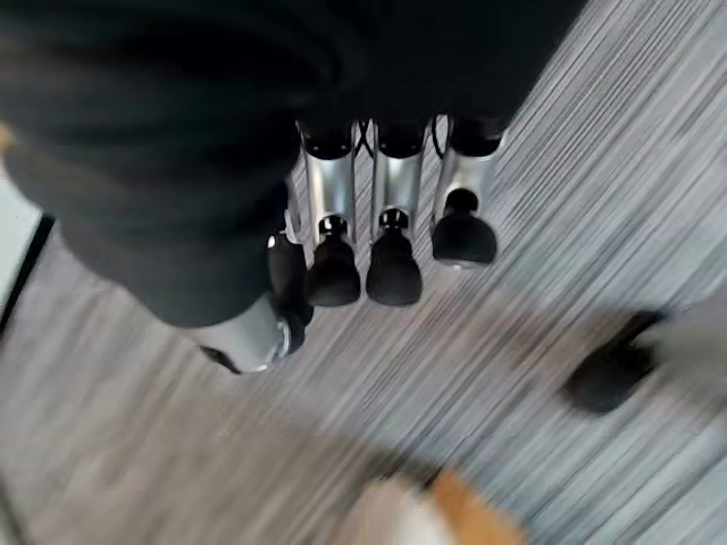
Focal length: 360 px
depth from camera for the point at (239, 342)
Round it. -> 9 centimetres.
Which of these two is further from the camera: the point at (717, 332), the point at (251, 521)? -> The point at (251, 521).
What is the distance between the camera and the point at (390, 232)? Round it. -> 13 centimetres.
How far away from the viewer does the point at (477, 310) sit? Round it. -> 51 centimetres.
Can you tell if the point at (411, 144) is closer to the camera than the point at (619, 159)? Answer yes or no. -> Yes.
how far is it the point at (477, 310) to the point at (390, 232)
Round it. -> 43 centimetres.
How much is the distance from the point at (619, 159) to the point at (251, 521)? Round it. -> 78 centimetres.
